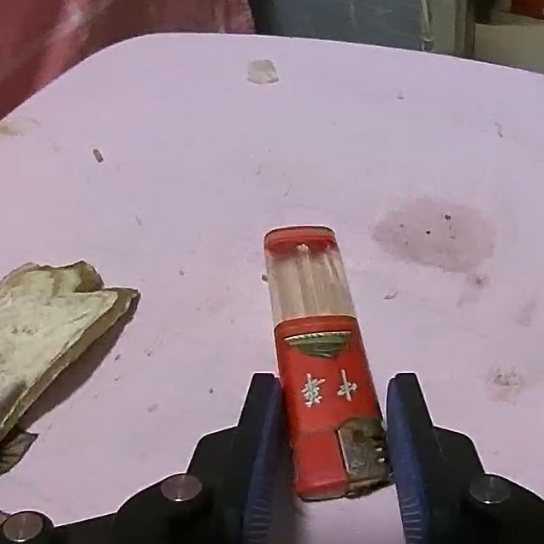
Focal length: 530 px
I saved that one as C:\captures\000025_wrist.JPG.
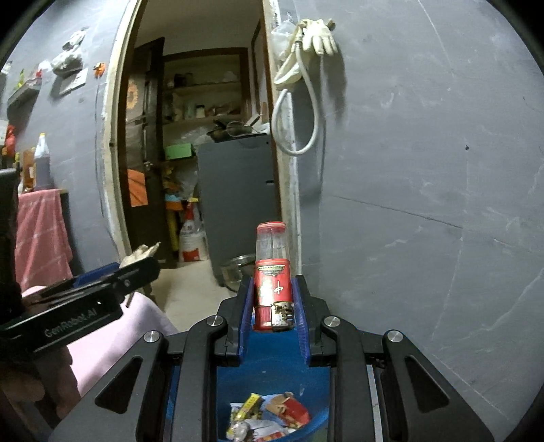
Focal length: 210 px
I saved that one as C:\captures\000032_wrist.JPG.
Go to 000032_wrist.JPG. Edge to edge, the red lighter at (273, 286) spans 2.2 cm.
